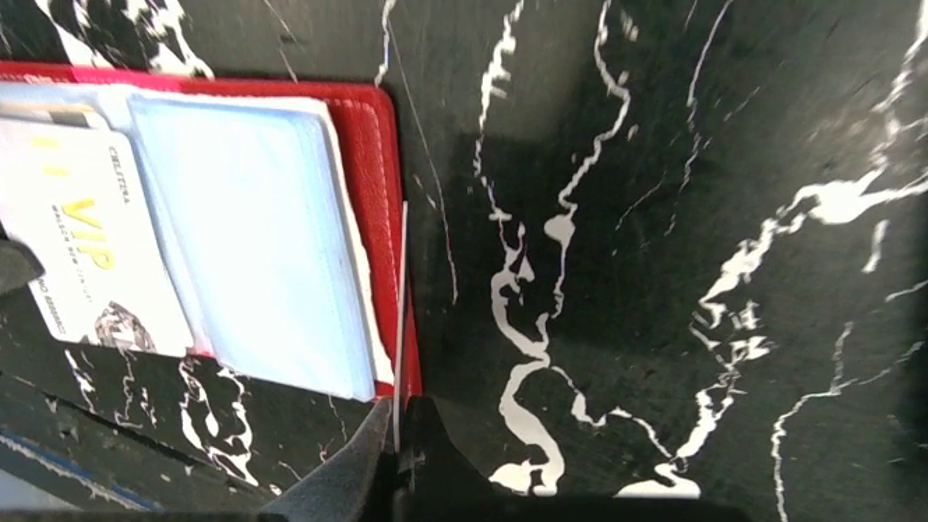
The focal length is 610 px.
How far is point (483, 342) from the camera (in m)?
0.175
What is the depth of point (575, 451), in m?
0.187
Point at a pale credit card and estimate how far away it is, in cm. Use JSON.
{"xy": [57, 170], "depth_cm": 18.2}
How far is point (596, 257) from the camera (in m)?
0.145
